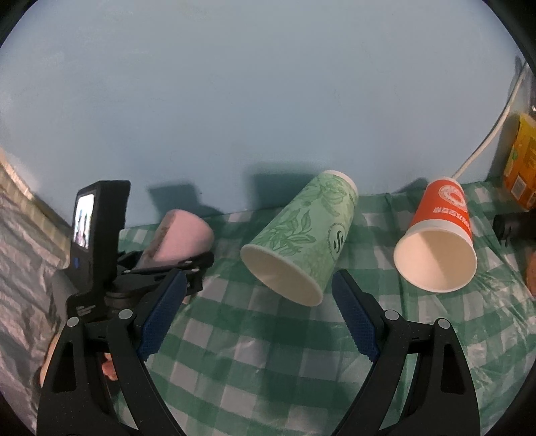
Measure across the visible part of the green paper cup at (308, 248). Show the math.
True span ≈ 12.8 cm
Opposite edges: (268, 287), (356, 202)
Apparent span = √((356 − 268)² + (287 − 202)²) = 122 px
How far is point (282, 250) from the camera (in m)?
0.15
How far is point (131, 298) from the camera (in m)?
0.12
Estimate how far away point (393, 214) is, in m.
0.21
